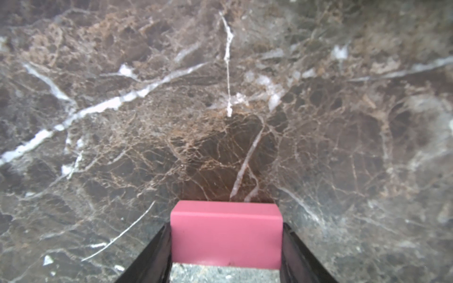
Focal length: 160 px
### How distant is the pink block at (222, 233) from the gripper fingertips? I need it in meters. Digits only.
0.011

